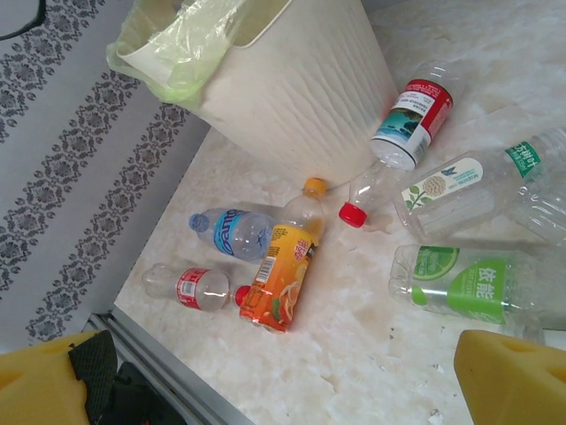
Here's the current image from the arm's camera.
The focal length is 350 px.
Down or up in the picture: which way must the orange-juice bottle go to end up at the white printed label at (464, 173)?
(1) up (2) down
1
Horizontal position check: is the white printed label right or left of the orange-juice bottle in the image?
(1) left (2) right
2
